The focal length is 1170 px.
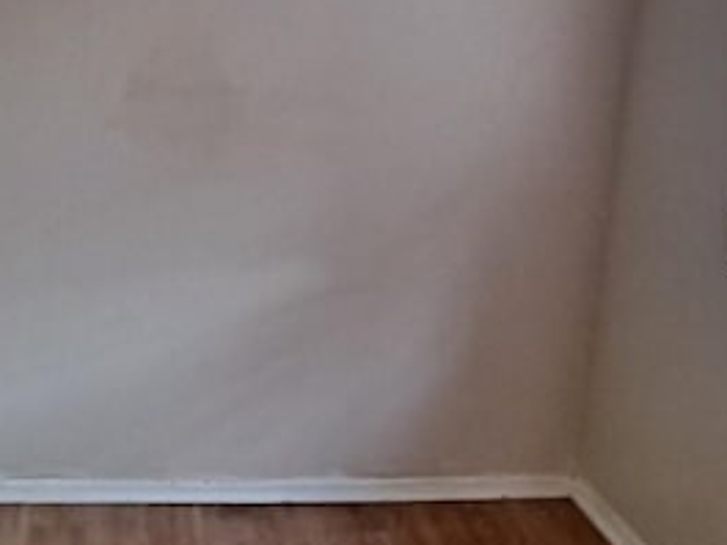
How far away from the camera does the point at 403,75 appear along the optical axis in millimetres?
3092

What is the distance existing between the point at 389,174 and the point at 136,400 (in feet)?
2.95

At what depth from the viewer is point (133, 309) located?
311 cm

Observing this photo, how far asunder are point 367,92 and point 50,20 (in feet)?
2.71

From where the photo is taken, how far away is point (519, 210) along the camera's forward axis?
128 inches

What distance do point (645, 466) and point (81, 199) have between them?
161cm

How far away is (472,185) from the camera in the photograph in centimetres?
320

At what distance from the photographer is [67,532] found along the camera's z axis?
3.03 metres

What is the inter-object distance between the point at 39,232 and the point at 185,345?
48cm

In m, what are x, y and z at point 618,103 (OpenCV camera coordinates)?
(0.72, -0.48, 3.22)

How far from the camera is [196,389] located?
3.20m

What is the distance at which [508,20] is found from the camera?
311 centimetres

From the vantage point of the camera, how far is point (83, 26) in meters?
2.92

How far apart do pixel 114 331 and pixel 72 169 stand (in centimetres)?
44

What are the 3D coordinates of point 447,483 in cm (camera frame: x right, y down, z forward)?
(24, 59, 338)

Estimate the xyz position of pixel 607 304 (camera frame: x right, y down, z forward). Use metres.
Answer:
(0.69, 0.09, 3.30)

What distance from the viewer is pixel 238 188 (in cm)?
309

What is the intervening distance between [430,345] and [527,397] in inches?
13.3
